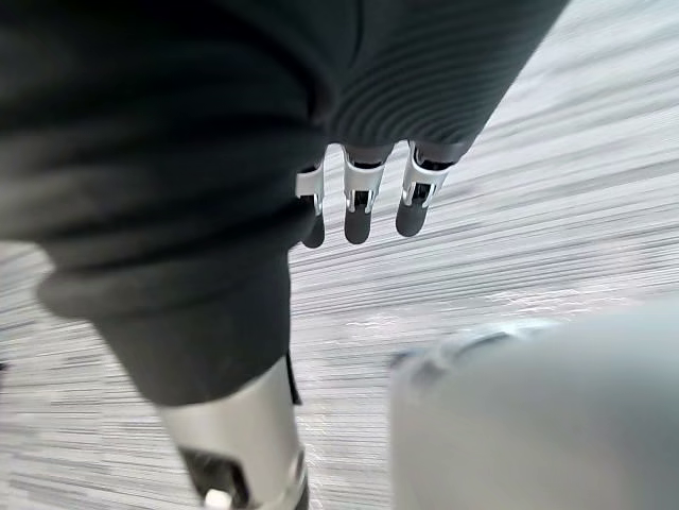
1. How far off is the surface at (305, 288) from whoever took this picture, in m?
0.625
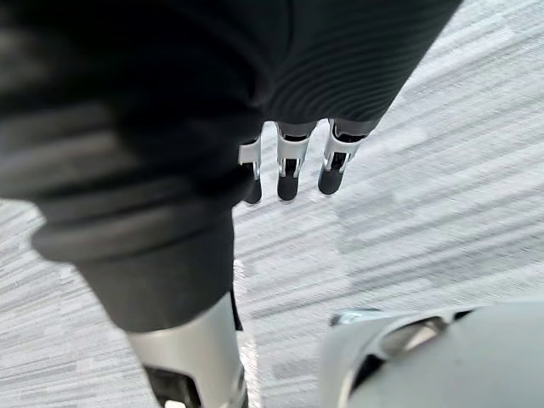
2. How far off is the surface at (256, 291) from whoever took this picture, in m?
0.571
